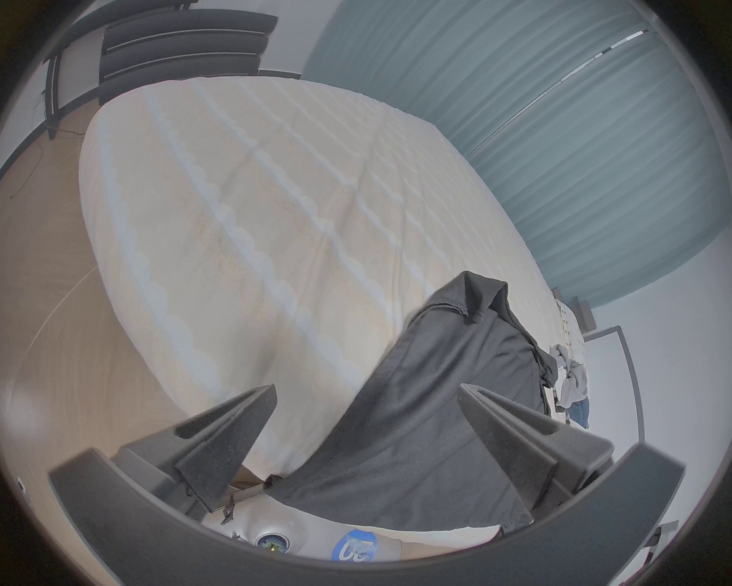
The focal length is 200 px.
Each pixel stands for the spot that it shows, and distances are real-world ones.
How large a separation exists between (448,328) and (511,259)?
536 mm

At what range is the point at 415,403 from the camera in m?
0.16

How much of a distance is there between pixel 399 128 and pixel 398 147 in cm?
18.1

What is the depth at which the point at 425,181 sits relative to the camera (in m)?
0.38

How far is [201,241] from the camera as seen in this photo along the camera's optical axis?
0.12m

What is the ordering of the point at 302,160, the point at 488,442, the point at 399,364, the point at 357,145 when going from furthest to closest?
the point at 357,145, the point at 302,160, the point at 399,364, the point at 488,442

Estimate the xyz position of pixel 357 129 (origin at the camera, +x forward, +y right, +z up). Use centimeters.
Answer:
(31.4, -1.5, 31.3)

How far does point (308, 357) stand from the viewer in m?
0.14

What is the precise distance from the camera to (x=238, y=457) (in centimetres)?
5.4

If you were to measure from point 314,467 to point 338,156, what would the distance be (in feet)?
1.12

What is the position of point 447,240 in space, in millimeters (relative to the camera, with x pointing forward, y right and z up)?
(318, 141, 89)

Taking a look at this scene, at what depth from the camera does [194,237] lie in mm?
116

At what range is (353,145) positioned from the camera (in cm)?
28.0

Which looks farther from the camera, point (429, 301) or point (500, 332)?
point (500, 332)

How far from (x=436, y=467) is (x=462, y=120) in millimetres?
1665

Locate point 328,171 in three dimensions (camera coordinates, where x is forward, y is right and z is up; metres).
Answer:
(0.222, -0.045, 0.152)

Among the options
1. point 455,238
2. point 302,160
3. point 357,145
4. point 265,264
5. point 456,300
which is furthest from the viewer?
point 455,238

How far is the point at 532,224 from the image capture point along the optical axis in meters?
1.14

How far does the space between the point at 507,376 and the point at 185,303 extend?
420 millimetres

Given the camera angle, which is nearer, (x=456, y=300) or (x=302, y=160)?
(x=302, y=160)

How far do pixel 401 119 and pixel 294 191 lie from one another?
0.67 meters

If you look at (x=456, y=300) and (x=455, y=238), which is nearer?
(x=456, y=300)

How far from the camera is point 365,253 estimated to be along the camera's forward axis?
20.3 centimetres
